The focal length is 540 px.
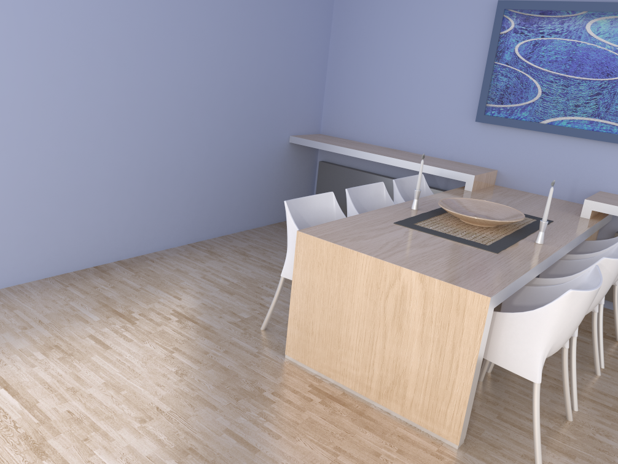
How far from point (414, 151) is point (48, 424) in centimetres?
359

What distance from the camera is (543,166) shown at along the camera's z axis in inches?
163

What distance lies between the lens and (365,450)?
89.8 inches

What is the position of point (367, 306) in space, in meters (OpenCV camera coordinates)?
(0.27, 0.35, 2.52)

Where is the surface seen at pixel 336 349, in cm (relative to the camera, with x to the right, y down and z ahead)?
(13, 58, 268)

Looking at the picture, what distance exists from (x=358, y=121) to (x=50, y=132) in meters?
2.75

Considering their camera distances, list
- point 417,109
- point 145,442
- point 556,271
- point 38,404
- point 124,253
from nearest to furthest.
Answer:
point 145,442
point 38,404
point 556,271
point 124,253
point 417,109

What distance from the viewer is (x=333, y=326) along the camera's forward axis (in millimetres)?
2671

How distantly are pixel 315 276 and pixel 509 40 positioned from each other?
8.58ft

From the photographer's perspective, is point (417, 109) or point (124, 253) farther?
point (417, 109)

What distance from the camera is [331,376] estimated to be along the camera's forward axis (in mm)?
2737

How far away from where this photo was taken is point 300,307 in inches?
110

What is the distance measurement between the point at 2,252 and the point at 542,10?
13.0ft

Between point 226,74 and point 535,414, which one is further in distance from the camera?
point 226,74

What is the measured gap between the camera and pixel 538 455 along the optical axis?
2.26 meters

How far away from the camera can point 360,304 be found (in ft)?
8.33

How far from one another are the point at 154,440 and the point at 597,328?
240 centimetres

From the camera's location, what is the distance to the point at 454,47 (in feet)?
14.5

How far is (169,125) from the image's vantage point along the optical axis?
4.02 meters

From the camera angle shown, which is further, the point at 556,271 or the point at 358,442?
the point at 556,271

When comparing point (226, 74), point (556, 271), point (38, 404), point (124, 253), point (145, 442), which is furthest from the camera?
point (226, 74)

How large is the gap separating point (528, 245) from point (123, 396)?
2.14 m

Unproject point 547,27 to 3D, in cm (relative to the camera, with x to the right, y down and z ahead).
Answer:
(171, -147, 391)
